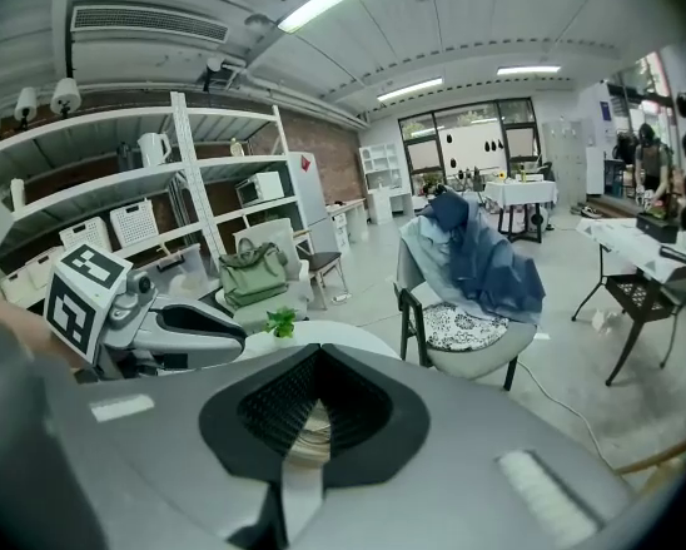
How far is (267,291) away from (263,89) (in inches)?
99.13

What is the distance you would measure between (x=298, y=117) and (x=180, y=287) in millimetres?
3200

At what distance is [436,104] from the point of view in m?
3.153

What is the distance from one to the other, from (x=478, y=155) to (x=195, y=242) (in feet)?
18.218

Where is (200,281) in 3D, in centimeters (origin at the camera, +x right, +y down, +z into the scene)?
(-92.4, 6.1, 105.2)

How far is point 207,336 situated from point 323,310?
5.002 feet

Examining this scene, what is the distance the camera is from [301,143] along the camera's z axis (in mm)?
2641

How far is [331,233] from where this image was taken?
2.410 m

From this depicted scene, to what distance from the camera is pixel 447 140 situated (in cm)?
359.6

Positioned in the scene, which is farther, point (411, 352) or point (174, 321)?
point (411, 352)

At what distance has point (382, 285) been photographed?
1.869 meters

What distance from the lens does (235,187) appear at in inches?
62.28

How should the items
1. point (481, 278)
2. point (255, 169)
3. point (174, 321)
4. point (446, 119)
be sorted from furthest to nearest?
point (446, 119), point (255, 169), point (481, 278), point (174, 321)

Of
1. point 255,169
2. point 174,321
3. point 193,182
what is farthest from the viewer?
point 255,169

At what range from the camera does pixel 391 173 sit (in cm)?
413.8

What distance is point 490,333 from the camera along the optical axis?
54.4cm

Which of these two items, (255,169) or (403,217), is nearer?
(255,169)

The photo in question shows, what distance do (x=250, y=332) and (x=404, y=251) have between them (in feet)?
3.002

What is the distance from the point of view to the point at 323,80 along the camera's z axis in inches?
85.45

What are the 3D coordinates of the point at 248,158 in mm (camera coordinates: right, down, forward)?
(-767, -949, 1264)

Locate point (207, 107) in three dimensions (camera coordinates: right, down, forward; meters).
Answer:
(-1.469, -1.822, 1.290)

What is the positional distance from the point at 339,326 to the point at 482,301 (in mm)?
596

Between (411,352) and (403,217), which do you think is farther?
(403,217)
